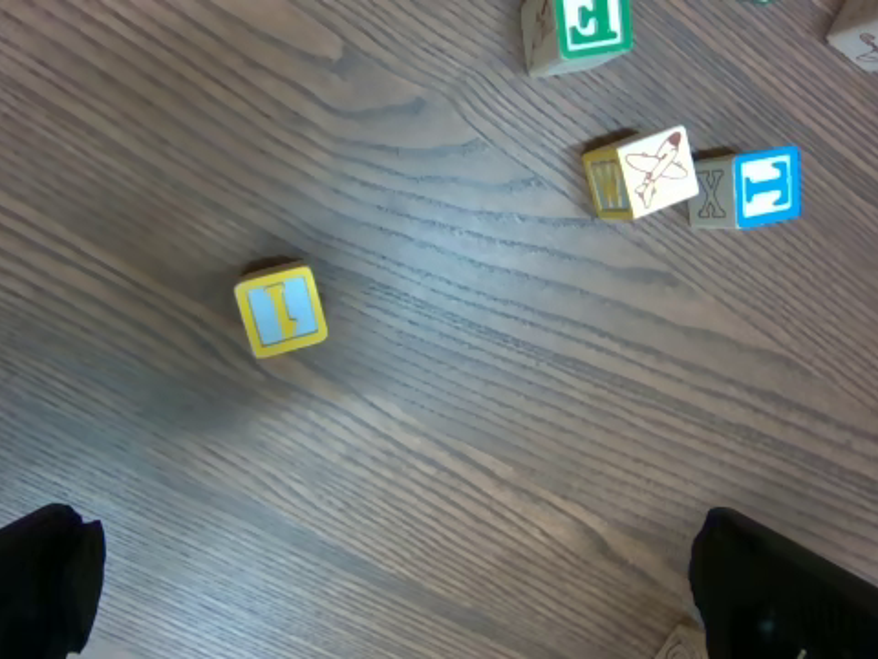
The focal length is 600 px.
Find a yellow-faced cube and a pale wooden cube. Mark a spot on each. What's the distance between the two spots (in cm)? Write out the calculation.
Yellow-faced cube: at (277, 299), depth ≈ 22.4 cm
Pale wooden cube: at (578, 30), depth ≈ 22.2 cm
Difference across the image ≈ 15.2 cm
Depth difference = 22.4 - 22.2 = 0.2 cm
Total distance = √(difference across the image² + depth difference²) = √(15.2² + 0.2²) = 15.2 cm
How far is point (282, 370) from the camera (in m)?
0.261
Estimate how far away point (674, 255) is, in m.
0.278
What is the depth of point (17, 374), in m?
0.244
